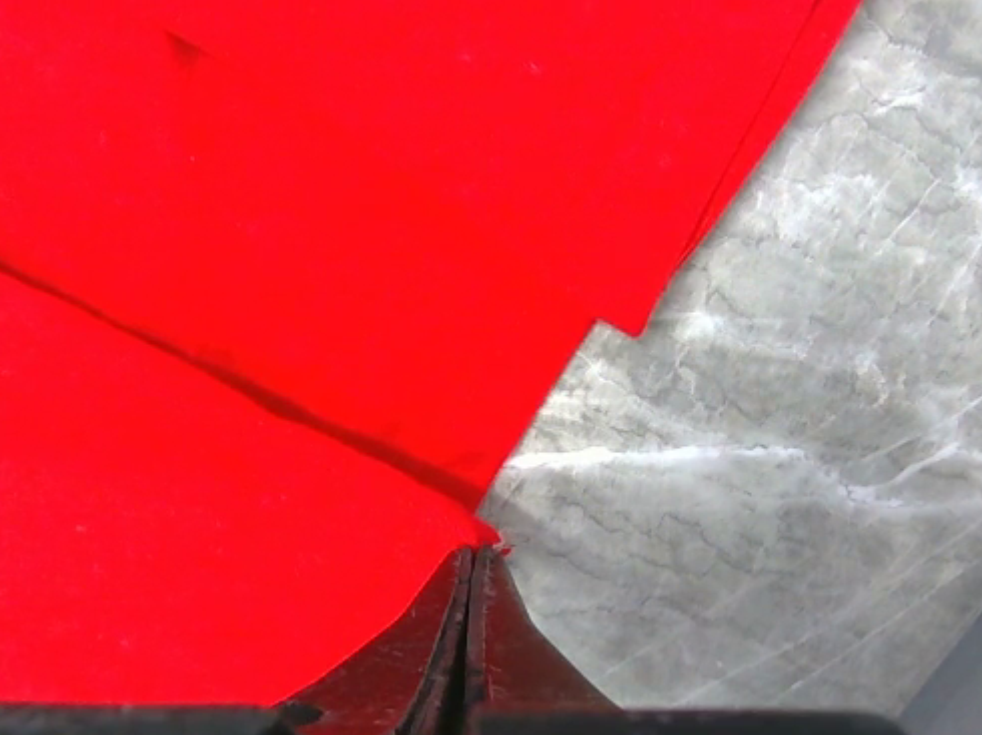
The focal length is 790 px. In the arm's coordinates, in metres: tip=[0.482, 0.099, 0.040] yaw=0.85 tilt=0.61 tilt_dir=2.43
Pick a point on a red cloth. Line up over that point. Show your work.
Red cloth: at (369, 211)
Going straight down, the gripper lands at: (480, 530)
Offset right in the image ≈ -0.021 m
Offset up in the image ≈ 0.066 m
Image right, in the arm's axes = (cos(yaw), sin(yaw)) = (cos(0.85), sin(0.85)) = (0.660, 0.751)
Image up, in the arm's axes = (-sin(yaw), cos(yaw)) = (-0.751, 0.660)
Move = offset right × image right + offset up × image up = -0.021 × (0.660, 0.751) + 0.066 × (-0.751, 0.660) = (-0.063, 0.028) m
New position = tip + move = (0.482, 0.099) + (-0.063, 0.028) = (0.419, 0.127) m
Length of the move = √((-0.063)² + 0.028²) = 0.069 m
Lined up already (within 0.02 m)? 0.069 ≥ 0.02, so no
